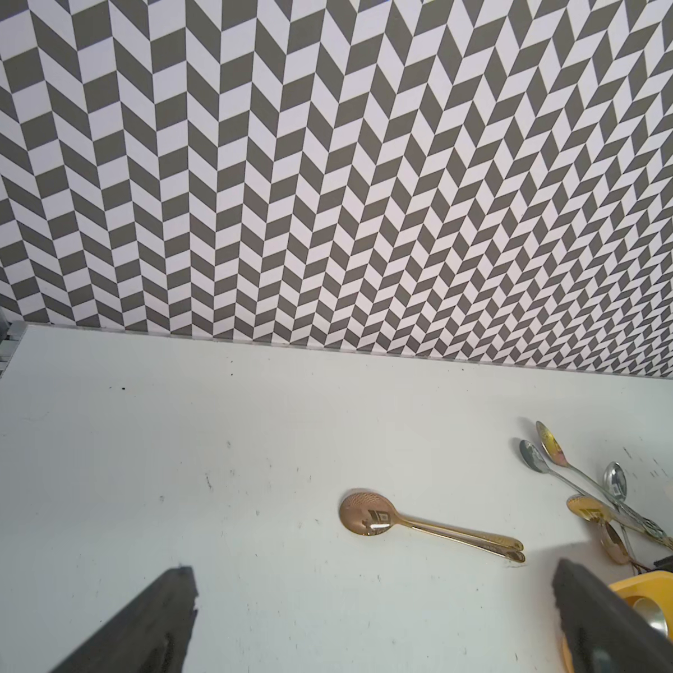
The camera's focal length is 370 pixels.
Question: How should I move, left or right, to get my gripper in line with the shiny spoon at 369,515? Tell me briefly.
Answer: My answer: right.

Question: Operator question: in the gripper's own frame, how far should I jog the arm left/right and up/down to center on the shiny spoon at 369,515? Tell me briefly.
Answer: Move the gripper 0.9 in right and 8.8 in down.

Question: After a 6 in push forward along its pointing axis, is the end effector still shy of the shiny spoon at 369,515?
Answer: yes

